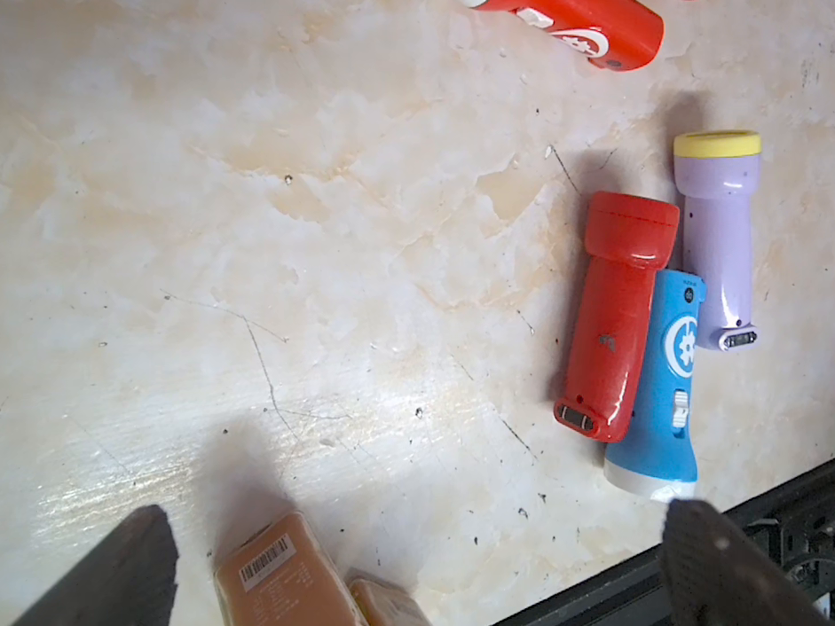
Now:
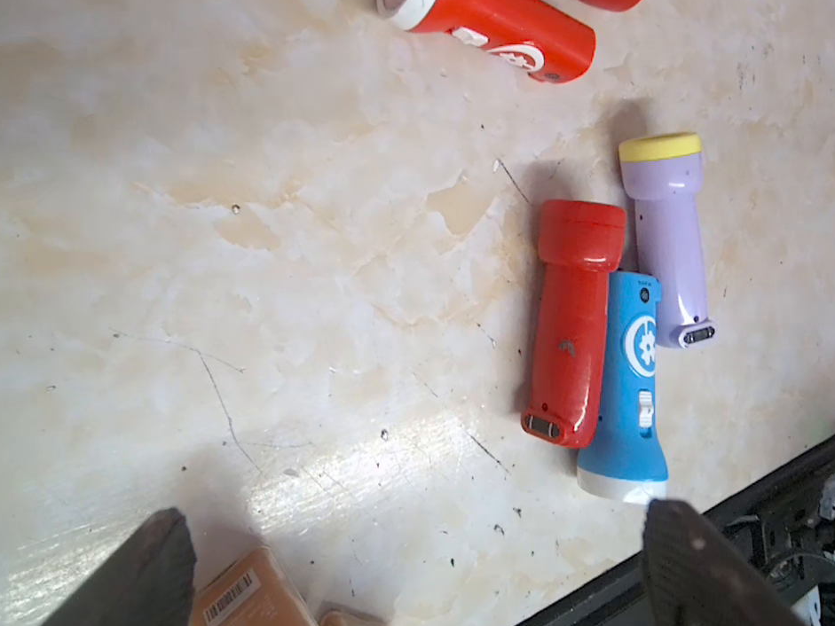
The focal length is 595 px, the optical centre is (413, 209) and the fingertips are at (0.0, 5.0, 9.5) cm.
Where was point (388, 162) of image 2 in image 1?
[441, 141]
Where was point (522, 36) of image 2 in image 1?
[588, 21]
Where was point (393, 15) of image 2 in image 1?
out of view
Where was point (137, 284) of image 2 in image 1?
[189, 248]
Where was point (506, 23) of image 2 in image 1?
[573, 6]
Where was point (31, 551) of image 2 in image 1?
[78, 500]
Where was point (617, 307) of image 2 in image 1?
[660, 305]
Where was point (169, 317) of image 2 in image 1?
[219, 283]
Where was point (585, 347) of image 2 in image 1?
[625, 343]
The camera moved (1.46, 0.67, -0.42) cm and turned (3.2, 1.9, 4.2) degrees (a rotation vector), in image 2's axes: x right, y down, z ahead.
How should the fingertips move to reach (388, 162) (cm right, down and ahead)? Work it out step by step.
In image 1: (441, 141)
Lens distortion: small
With the camera's turn undone = (441, 141) rotated by (-3.2, -1.9, -4.2) degrees = (417, 173)
Shift in x = 417 - 388 = 29 px
Pixels from centre = 417 - 413 = 4 px
Depth = (focal length * move right - pixels from centre * move ahead) / shift = (595 * 1.46 - 4 * (-0.42)) / 29 = (868.7 - (-1.68)) / 29 = 870.38 / 29 = 30.0 cm
Right of the camera: about -1.3 cm
Down from the camera: about -2.2 cm
Offset = (right, down, depth) - fingertips = (-1.3, -2.2, 30.0) - (0.0, 5.0, 9.5) = (-1.3, -7.2, 20.5) cm
Would the fingertips close on that exact spot? no
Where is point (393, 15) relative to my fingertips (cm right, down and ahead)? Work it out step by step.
In image 1: out of view, so can't triangulate
Depth by eye: about 27.4 cm
Right of the camera: about -0.9 cm
Down from the camera: about -8.4 cm
Offset = (right, down, depth) - fingertips = (-0.9, -8.4, 27.4) - (0.0, 5.0, 9.5) = (-0.9, -13.4, 17.9) cm
Would the fingertips close on that exact spot? no
